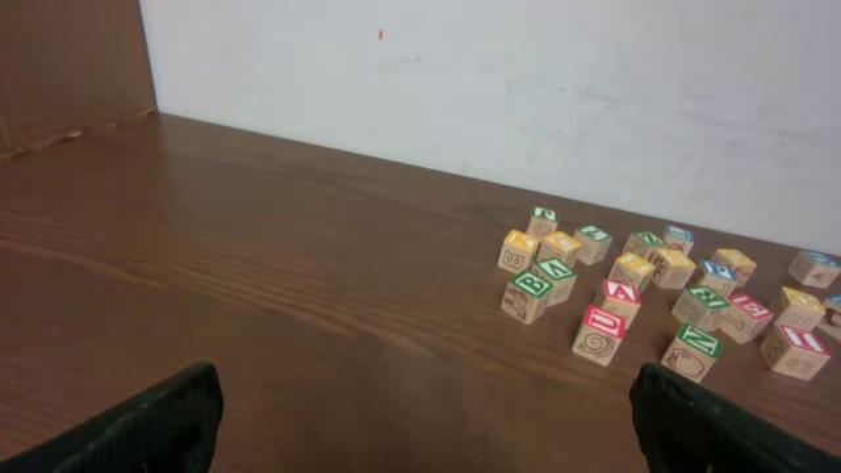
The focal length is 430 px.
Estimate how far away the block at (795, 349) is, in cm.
36.5
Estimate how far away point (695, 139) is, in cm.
54.2
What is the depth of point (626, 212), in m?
0.599
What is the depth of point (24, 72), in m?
0.476
